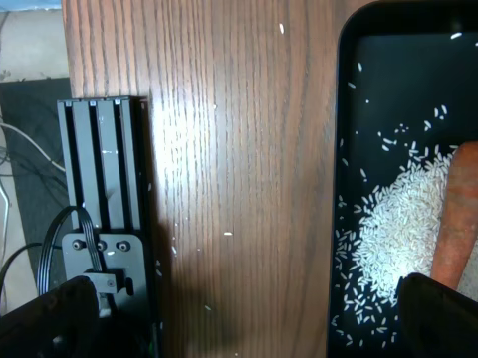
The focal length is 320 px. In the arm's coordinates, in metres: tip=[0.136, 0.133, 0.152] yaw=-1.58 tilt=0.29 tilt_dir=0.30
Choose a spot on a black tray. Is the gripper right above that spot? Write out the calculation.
Black tray: pixel (347, 149)
Spot straight below the gripper: (262, 185)
Error right in the picture ≈ 0.063 m
Error up in the picture ≈ 0.030 m
Picture right, in the arm's axes = (cos(yaw), sin(yaw)) = (cos(-1.58), sin(-1.58)) = (-0.009, -1.000)
Picture up, in the arm's axes = (-sin(yaw), cos(yaw)) = (1.000, -0.009)
Move = error right · picture right + error up · picture up = 0.063 · (-0.009, -1.000) + 0.030 · (1.000, -0.009) = (0.029, -0.063) m
Target = tip + move = (0.136, 0.133) + (0.029, -0.063) = (0.165, 0.070) m
Distance to move = √(0.029² + (-0.063)²) = 0.069 m
Lined up (within 0.02 m)? 0.069 ≥ 0.02, so no
